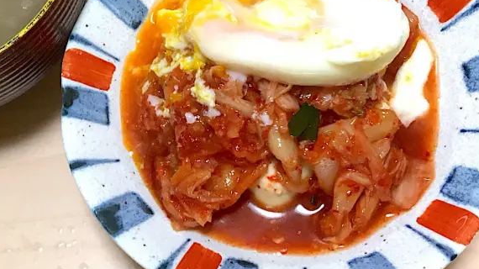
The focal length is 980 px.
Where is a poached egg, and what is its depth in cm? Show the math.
Pixel: (284, 16)
Endpoints: (158, 11), (407, 23)
Apparent size = sqrt((407 - 158)^2 + (23 - 11)^2) = 249 px
Actual size: about 8.2 cm
Distance = focal length * actual size / apparent size = 980 * 8.2 / 249 = 32.3 cm
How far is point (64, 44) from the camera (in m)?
0.35
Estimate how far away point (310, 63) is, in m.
0.31
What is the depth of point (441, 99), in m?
0.33
